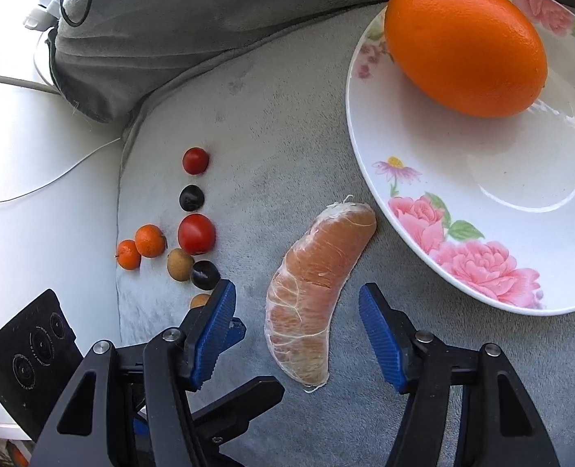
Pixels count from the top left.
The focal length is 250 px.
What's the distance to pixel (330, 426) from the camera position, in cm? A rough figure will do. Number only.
13
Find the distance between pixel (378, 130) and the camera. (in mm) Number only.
102
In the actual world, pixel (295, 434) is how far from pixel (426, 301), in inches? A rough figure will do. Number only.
5
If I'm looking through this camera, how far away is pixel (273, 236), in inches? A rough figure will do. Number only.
7
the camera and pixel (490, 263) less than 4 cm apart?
Nope.
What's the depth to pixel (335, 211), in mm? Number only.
125
